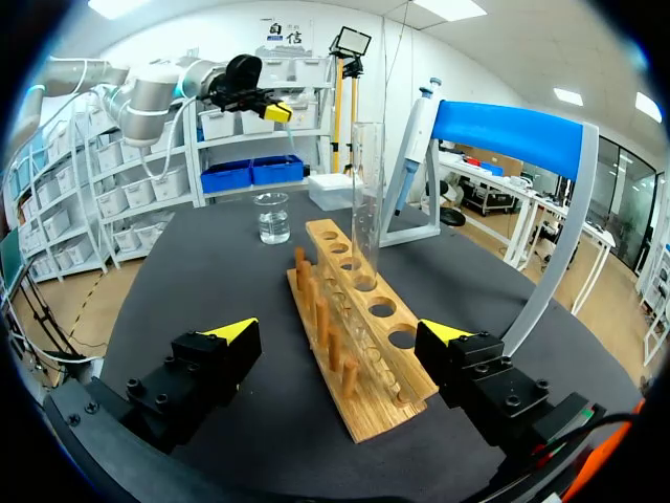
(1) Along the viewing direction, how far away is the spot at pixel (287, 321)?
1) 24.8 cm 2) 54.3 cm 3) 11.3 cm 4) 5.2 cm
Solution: 1
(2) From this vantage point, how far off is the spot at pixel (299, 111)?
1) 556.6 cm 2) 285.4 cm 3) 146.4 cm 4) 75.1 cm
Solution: 3
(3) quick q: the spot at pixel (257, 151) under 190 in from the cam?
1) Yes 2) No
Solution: 1
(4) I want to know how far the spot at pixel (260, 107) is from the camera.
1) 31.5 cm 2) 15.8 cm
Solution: 1
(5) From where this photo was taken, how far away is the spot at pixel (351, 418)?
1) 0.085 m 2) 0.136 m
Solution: 2
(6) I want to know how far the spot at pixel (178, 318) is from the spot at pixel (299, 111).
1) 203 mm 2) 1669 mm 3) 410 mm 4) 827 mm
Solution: 2
